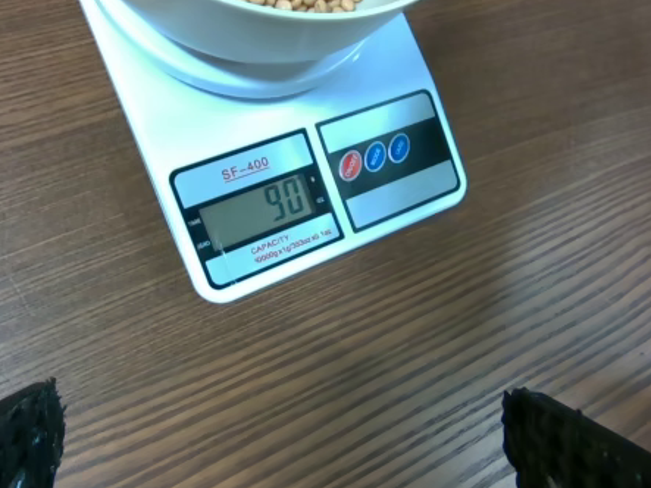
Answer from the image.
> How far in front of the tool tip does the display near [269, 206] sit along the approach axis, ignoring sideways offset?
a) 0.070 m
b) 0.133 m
b
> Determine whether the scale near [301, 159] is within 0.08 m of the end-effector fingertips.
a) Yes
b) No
b
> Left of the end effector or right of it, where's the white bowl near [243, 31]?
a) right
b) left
b
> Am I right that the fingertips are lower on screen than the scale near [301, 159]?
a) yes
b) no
a
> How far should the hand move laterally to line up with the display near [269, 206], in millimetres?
left 11 mm
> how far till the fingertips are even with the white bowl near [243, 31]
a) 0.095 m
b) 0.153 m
a
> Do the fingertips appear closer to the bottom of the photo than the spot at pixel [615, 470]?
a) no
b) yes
a
